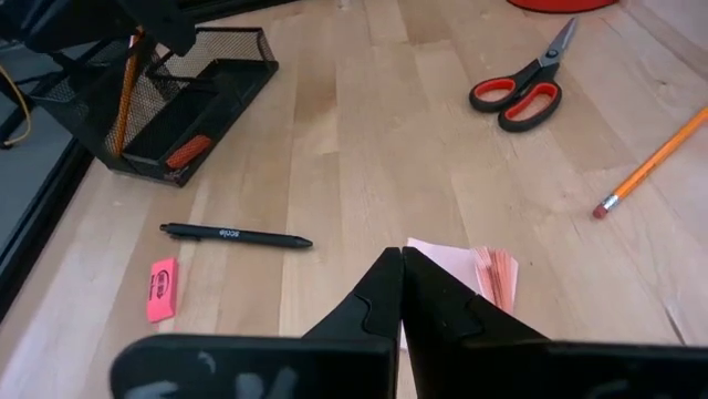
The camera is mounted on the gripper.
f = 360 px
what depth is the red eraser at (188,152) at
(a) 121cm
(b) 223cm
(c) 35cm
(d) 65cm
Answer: c
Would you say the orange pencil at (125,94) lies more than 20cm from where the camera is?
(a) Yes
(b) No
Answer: a
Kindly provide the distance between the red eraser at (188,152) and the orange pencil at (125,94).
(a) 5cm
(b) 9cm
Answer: b
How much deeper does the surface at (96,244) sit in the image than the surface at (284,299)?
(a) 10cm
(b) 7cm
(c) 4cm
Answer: b
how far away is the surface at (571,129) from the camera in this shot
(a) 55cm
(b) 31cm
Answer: b
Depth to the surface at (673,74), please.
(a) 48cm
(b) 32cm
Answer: b
